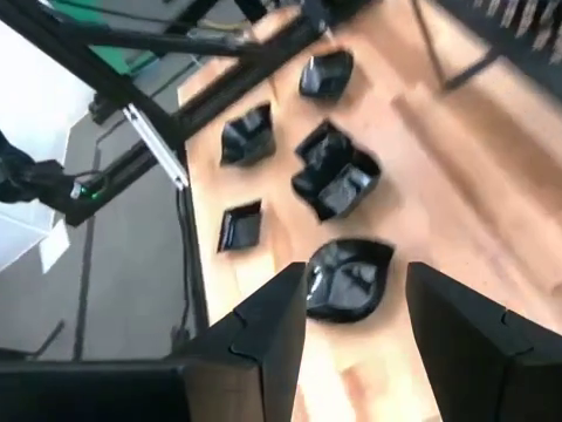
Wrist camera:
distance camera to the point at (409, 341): 12.4in
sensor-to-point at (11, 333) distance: 99.6in
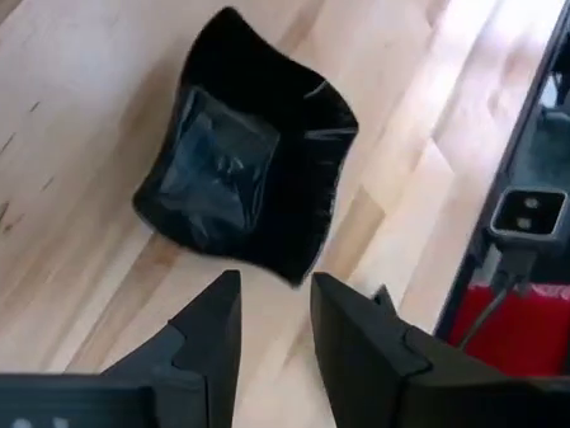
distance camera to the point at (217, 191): 7.0in
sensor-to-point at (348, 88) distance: 9.5in
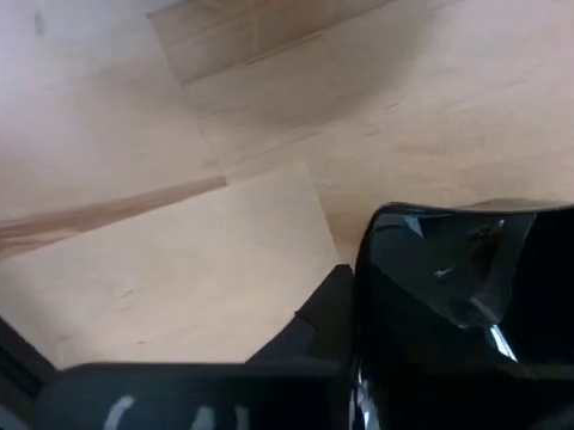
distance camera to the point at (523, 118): 3.9in
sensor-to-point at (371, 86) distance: 3.7in
